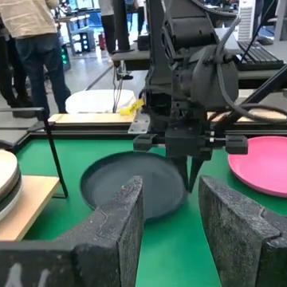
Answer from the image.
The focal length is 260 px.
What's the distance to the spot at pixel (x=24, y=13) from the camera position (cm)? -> roughly 212.3 cm
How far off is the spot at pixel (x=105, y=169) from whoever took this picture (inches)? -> roughly 20.6 in
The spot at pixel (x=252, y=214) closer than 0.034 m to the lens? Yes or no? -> no
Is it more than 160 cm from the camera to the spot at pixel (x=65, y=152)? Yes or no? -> no
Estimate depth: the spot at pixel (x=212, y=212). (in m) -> roughly 0.088 m
